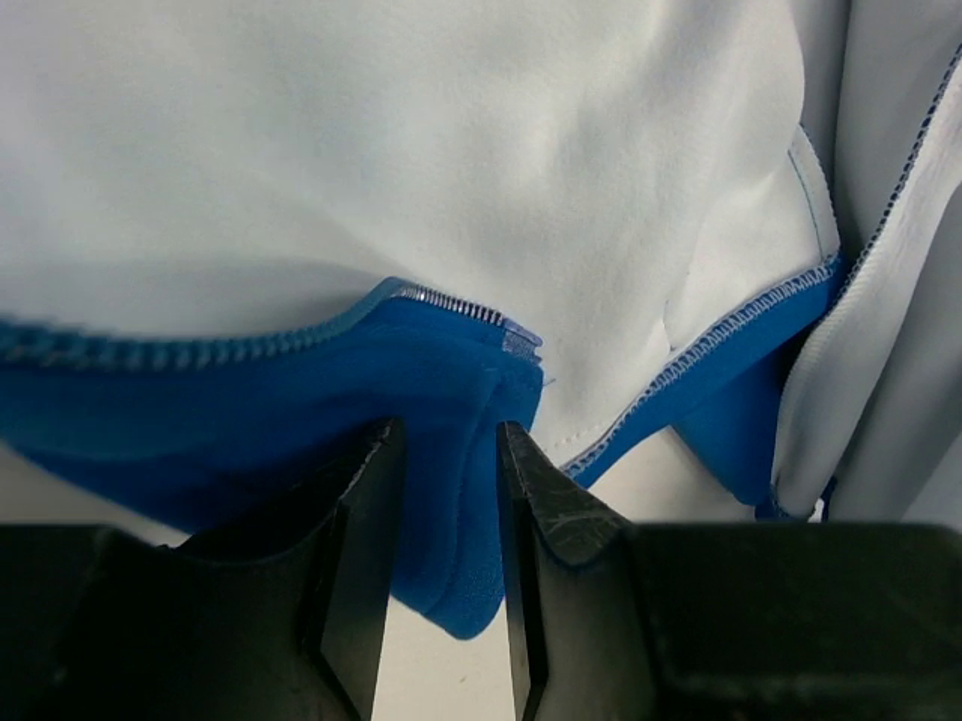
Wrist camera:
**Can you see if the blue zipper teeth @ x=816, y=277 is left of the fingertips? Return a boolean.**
false

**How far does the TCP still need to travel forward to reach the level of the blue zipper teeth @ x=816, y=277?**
The approach depth from the fingertips to the blue zipper teeth @ x=816, y=277 is about 0.076 meters.

